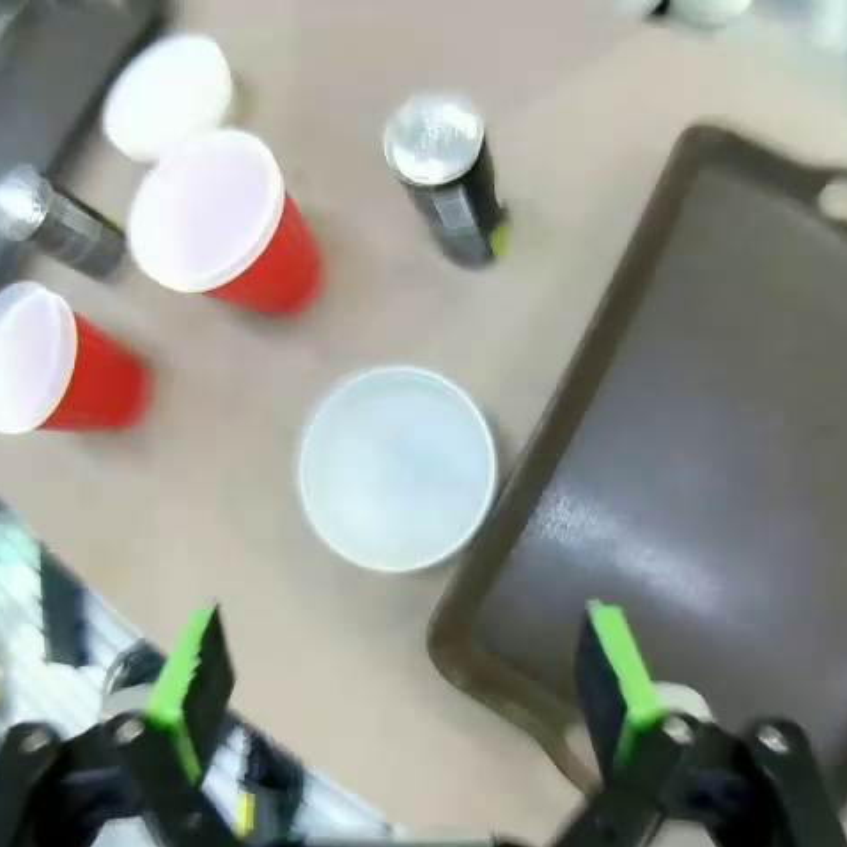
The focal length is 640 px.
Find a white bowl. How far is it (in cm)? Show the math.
Pixel: (396, 447)
Endpoints: (397, 367), (397, 571)
Apparent span = 571 - 367 = 204 px
Physical span ≈ 12.0 cm
Distance from the camera = focal length · physical span / apparent span = 640 · 12.0 / 204 = 37.6 cm
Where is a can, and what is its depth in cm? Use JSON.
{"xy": [435, 146], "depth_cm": 29.3}
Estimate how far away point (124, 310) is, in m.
0.480
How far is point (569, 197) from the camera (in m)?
0.389
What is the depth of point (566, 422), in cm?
36.7
